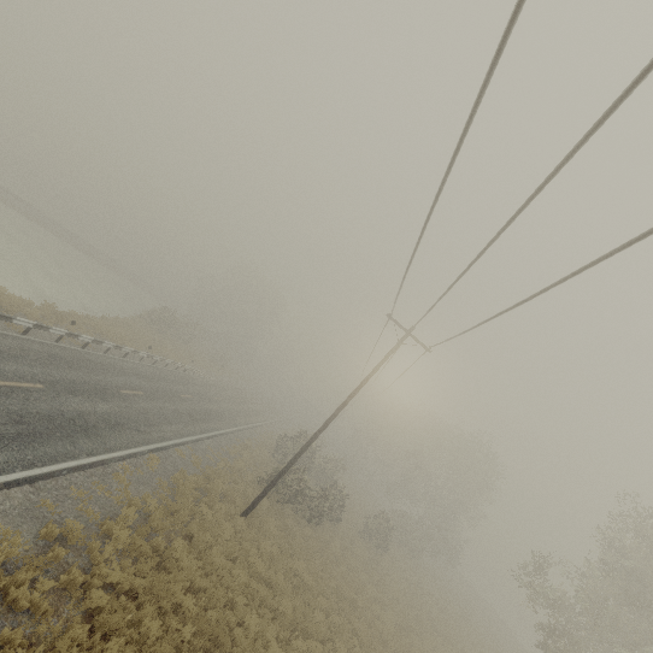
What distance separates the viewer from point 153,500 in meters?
13.2

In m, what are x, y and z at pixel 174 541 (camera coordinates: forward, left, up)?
(12.10, 4.64, -6.63)

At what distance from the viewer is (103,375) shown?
20.1 meters

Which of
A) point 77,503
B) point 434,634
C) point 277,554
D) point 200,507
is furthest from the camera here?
point 434,634

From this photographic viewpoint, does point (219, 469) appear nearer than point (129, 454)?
No

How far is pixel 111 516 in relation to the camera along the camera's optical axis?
38.6 ft

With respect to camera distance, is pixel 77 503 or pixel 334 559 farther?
pixel 334 559

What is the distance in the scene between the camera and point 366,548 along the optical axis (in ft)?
92.9

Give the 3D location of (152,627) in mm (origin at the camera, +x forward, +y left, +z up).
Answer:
(8956, 3920, -6839)

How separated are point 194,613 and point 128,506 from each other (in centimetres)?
422

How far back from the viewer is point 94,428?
1498 centimetres

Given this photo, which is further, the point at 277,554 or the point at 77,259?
the point at 77,259

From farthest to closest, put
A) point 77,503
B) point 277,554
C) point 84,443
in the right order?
point 277,554 → point 84,443 → point 77,503

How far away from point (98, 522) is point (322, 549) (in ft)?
47.1

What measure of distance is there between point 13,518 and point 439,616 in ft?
93.1

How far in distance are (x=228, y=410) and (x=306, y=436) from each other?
7.75 meters

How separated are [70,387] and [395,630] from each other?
19.6 meters

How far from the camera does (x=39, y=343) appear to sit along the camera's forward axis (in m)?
18.0
